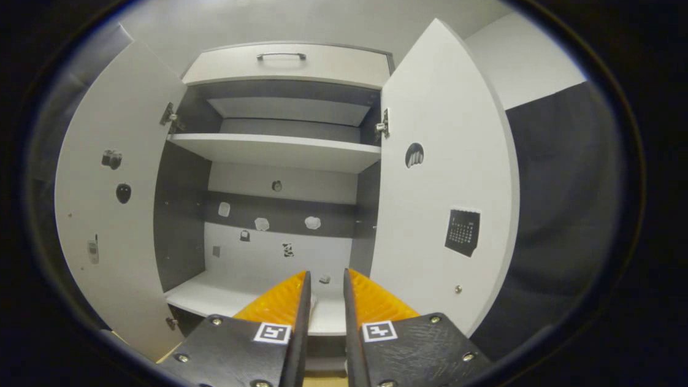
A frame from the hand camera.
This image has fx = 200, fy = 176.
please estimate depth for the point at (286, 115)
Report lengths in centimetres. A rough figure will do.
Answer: Maybe 57 centimetres.
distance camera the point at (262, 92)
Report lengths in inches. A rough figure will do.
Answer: I'd say 16 inches.
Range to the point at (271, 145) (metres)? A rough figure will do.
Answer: That's 0.37 metres.
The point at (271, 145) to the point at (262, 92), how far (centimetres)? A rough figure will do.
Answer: That's roughly 19 centimetres.
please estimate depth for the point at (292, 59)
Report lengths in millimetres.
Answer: Depth: 352 millimetres.
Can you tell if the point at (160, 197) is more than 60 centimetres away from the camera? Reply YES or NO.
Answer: NO
